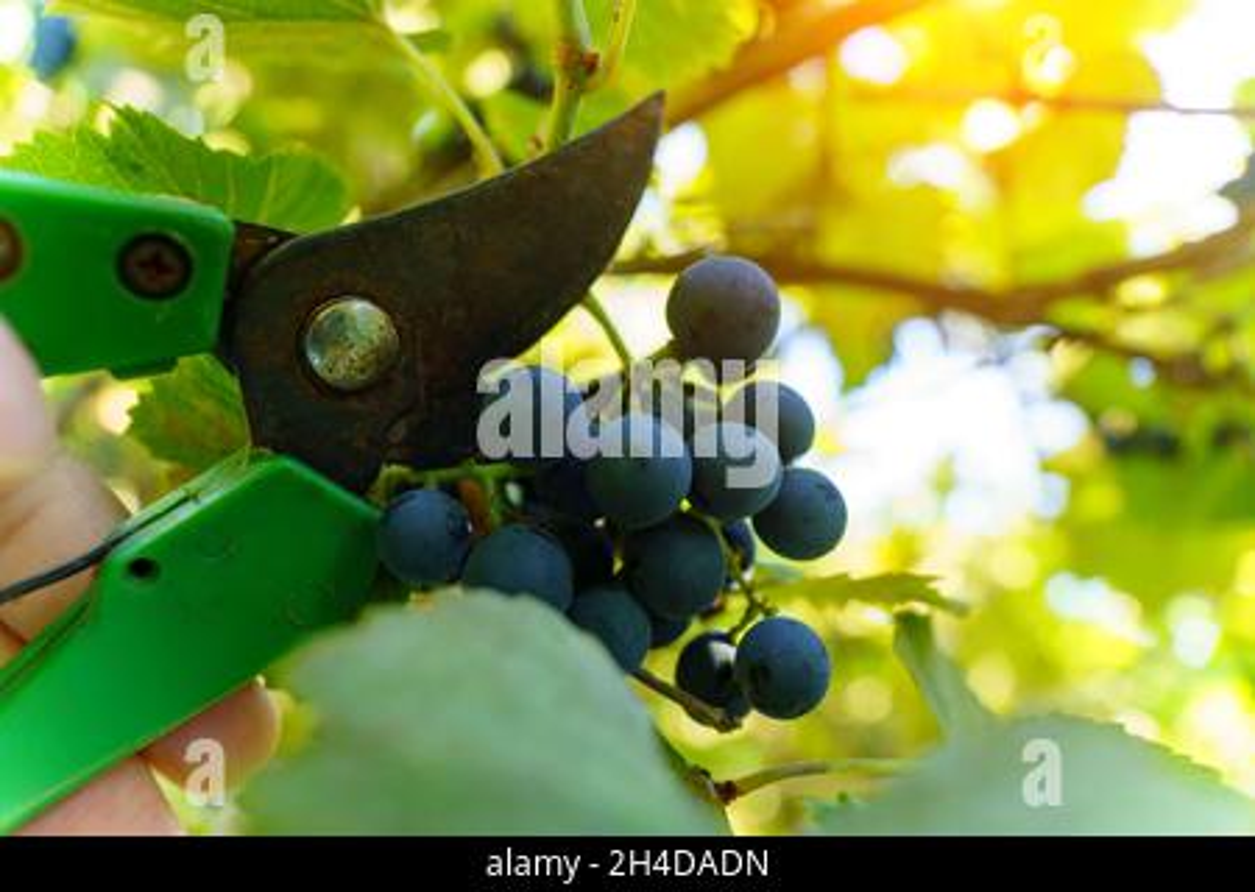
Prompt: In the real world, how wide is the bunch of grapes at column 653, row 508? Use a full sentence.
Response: The bunch of grapes at column 653, row 508 has a width of 5.8 cm.

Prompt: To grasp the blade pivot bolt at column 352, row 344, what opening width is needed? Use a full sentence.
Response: A grasp on the blade pivot bolt at column 352, row 344 requires a jaw opening of about 1.2 cm.

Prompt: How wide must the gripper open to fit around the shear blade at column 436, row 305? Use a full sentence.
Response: The width of the shear blade at column 436, row 305 is 3.1 cm.

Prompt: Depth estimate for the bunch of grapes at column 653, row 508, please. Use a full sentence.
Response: The range from the camera to the bunch of grapes at column 653, row 508 is 27.5 cm.

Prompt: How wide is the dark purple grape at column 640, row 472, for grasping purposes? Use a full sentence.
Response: Width-wise, the dark purple grape at column 640, row 472 comes in at 1.4 cm.

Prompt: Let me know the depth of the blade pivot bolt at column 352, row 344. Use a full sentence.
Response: The blade pivot bolt at column 352, row 344 lies at roughly 28.4 cm from the camera.

